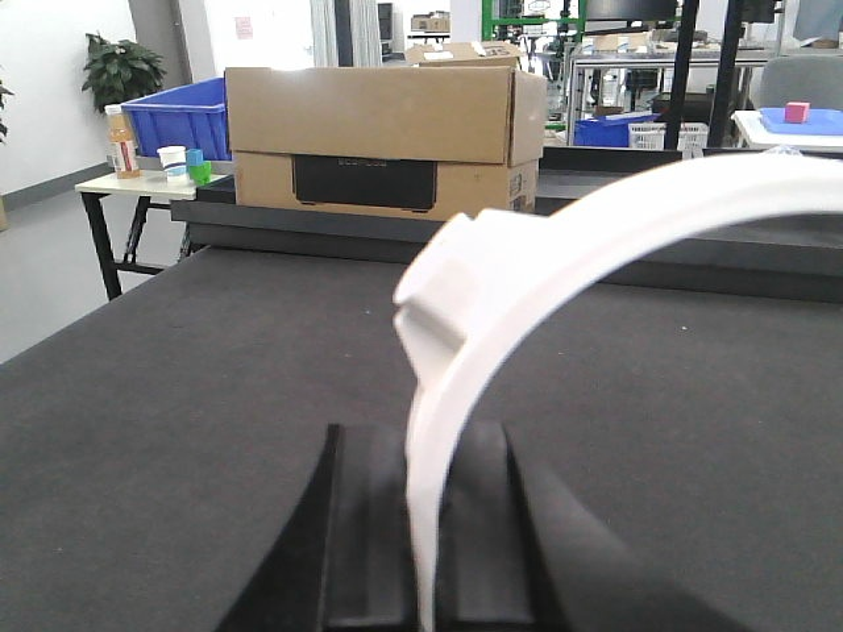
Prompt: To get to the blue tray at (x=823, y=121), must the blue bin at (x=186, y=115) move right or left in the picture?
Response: right

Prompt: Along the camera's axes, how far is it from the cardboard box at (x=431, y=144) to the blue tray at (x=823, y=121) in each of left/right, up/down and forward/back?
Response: right 1109 mm, up 266 mm, forward 888 mm

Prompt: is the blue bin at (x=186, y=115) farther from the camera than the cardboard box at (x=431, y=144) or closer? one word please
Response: farther

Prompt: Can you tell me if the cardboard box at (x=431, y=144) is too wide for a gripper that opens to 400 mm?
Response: no

